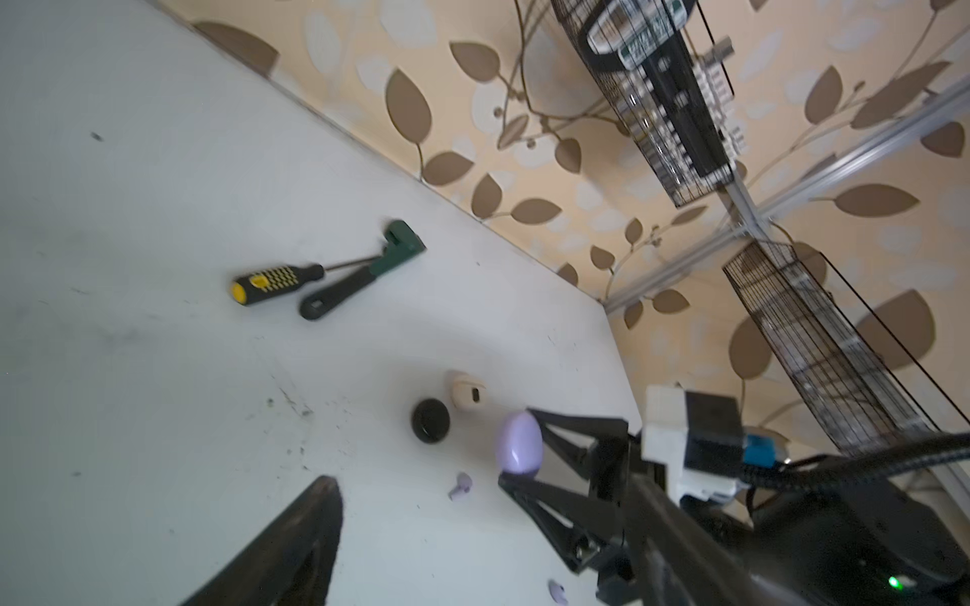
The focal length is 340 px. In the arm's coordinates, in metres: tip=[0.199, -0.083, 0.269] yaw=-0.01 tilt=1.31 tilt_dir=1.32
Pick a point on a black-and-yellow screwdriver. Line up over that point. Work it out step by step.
Black-and-yellow screwdriver: at (278, 281)
Spot straight below the gripper: (227, 585)
Gap right in the image ≈ -0.062 m (as if seen from straight overhead; perspective puts the point's pixel right of the landing spot)
Gap up in the image ≈ 0.218 m
Image right, in the arm's axes = (cos(yaw), sin(yaw)) = (cos(-0.01), sin(-0.01)) = (1.000, -0.010)
Image up, in the arm's axes = (-sin(yaw), cos(yaw)) = (0.010, 1.000)
Move = gap right × image right + gap up × image up = -0.062 × (1.000, -0.010) + 0.218 × (0.010, 1.000) = (-0.060, 0.219) m
Target = tip + move = (0.199, -0.083) + (-0.060, 0.219) = (0.139, 0.136) m
Distance to move = √((-0.060)² + 0.219²) = 0.227 m
Lined up before moving (within 0.02 m)? 0.227 ≥ 0.02, so no
